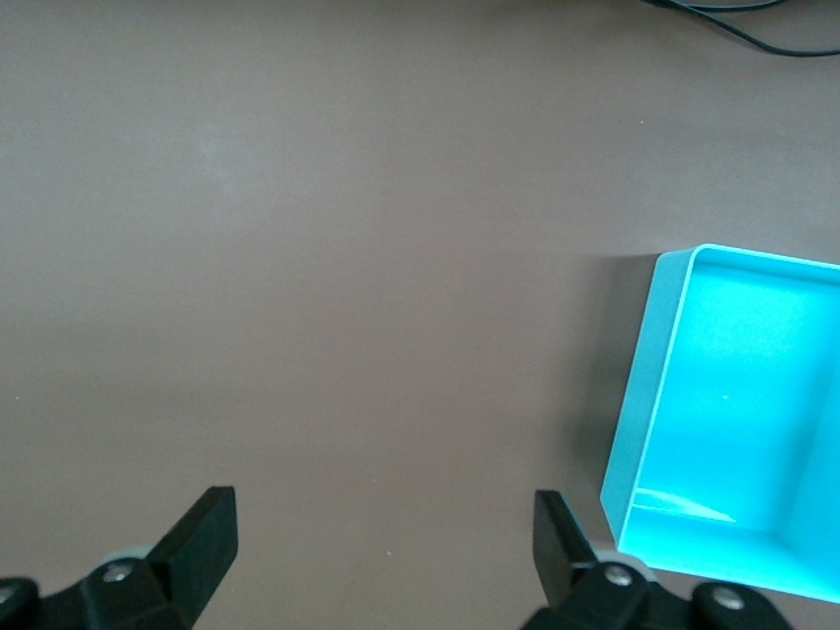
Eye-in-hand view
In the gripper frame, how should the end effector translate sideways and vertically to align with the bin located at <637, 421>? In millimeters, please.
It's 231 millimeters right and 86 millimeters down in the gripper's frame.
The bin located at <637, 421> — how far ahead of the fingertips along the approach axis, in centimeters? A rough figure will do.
About 34 centimeters along the axis.
